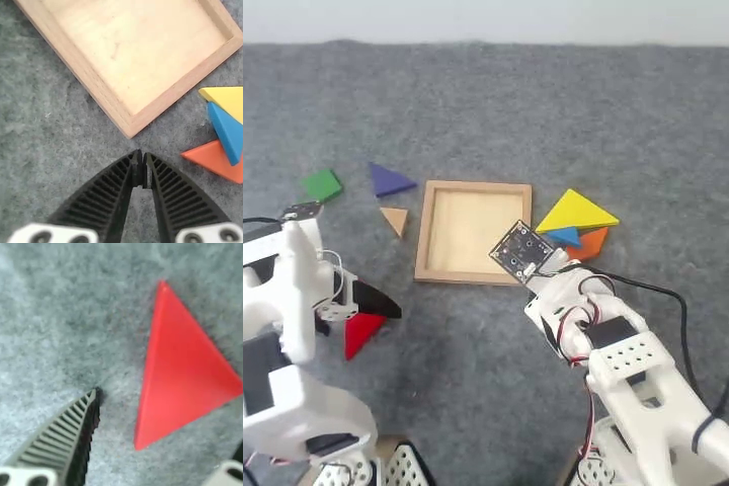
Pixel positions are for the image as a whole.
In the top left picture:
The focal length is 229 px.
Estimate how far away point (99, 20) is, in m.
0.16
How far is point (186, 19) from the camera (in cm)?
17.5
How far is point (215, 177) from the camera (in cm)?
16.7
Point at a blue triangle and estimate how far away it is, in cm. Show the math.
Location: (227, 132)
Opposite edges: (217, 135), (241, 123)
Size in pixels = √((241 - 217)² + (135 - 123)²) = 27 px
Real size ≈ 1.9 cm
Distance = focal length · real size / size in pixels = 229 · 1.9 / 27 = 16.1 cm
